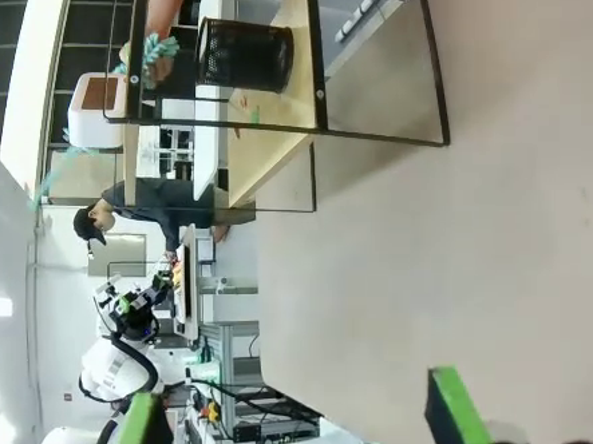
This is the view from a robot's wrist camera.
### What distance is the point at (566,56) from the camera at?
Maybe 0.353 metres.

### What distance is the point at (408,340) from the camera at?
Maybe 0.587 metres.

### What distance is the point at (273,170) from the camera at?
Maybe 0.609 metres.

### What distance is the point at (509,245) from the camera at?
Maybe 0.429 metres.

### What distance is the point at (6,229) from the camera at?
Maybe 4.218 metres.

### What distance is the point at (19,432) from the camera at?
Maybe 4.026 metres.

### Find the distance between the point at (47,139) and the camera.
Depth: 5.069 metres.

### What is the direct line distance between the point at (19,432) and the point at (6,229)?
It comes to 2.101 metres.

